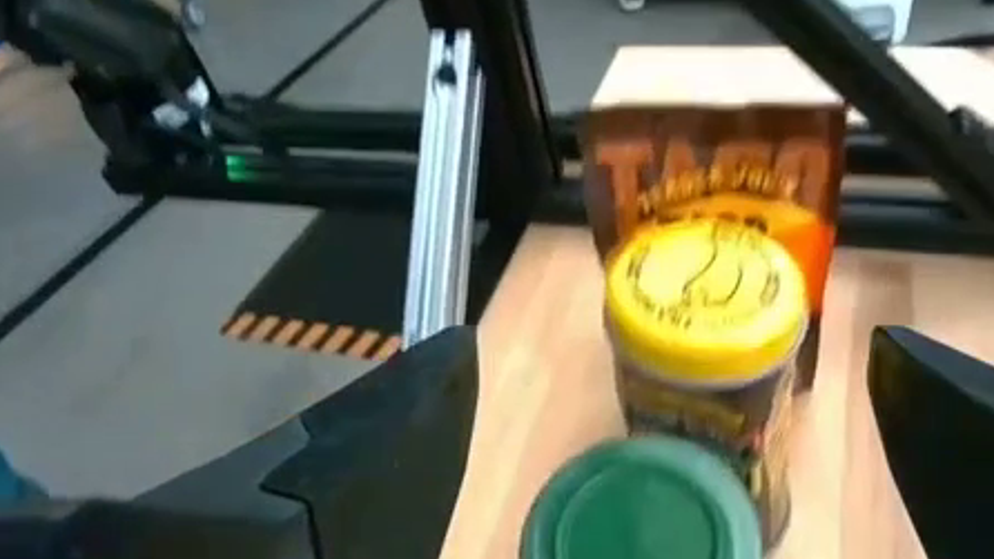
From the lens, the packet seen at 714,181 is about 8.6in away.
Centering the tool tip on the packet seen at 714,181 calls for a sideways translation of 0.9in to the right.
